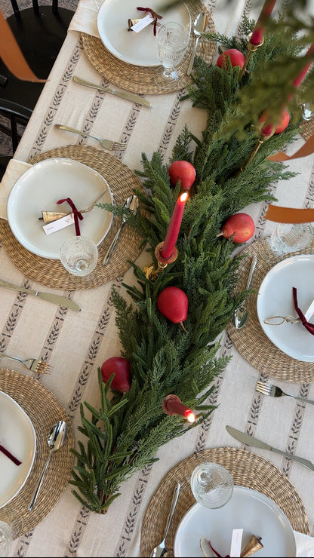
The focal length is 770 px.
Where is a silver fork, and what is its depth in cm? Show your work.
Location: (102, 140)
Opposite edges: (54, 124), (125, 148)
Apparent size = √((125 − 54)² + (148 − 124)²) = 75 px
Physical size ≈ 18.9 cm
Depth = focal length × physical size / apparent size = 770 × 18.9 / 75 = 194.0 cm
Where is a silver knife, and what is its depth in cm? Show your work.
Location: (113, 92)
Opposite edges: (72, 78), (150, 104)
Apparent size = √((150 − 72)² + (104 − 78)²) = 82 px
Physical size ≈ 21.2 cm
Depth = focal length × physical size / apparent size = 770 × 21.2 / 82 = 199.1 cm
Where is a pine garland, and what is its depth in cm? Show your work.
Location: (194, 274)
Opposite edges: (103, 511), (269, 36)
Apparent size = √((269 − 103)² + (511 − 36)²) = 503 px
Physical size ≈ 115.4 cm
Depth = focal length × physical size / apparent size = 770 × 115.4 / 503 = 176.7 cm
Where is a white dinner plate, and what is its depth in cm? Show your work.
Location: (46, 199)
Opposite edges: (9, 223), (107, 184)
Apparent size = √((107 − 9)² + (223 − 184)²) = 105 px
Physical size ≈ 25.6 cm
Depth = focal length × physical size / apparent size = 770 × 25.6 / 105 = 187.7 cm
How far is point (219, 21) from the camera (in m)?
2.096
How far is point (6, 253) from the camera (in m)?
1.853
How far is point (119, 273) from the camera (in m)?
1.857
